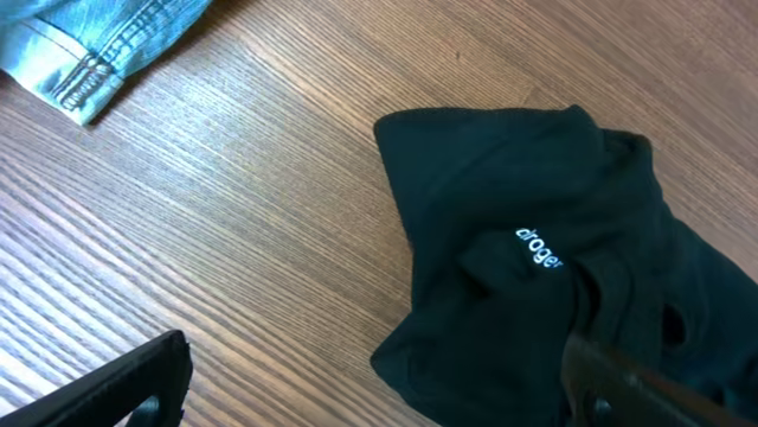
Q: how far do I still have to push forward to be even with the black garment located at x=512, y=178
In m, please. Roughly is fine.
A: 0.14 metres
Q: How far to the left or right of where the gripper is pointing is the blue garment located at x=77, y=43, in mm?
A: 154 millimetres left
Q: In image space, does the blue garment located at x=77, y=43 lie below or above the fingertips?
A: above
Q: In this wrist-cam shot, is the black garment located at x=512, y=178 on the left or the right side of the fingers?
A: right
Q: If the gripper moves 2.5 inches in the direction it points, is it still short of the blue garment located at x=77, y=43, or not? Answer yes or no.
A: yes
